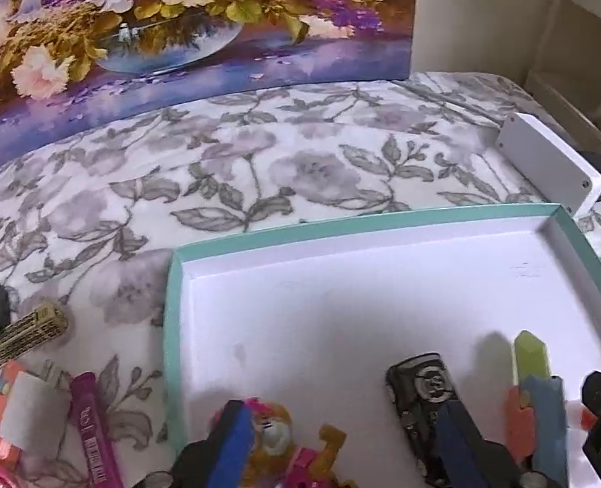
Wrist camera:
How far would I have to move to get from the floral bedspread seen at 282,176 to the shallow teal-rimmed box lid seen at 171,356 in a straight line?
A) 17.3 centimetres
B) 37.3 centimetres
A
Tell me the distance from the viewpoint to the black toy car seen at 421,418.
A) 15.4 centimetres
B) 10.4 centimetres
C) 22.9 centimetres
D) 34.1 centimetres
A
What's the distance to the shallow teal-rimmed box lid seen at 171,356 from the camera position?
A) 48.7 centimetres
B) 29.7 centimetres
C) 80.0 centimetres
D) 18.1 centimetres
D
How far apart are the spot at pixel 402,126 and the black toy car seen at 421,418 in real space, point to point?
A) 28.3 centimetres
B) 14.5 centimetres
A
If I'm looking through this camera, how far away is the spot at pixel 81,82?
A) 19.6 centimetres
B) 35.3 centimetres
B
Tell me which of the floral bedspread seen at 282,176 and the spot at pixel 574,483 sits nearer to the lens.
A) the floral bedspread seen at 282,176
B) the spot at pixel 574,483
B
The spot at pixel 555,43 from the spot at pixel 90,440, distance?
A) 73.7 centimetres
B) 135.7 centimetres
A
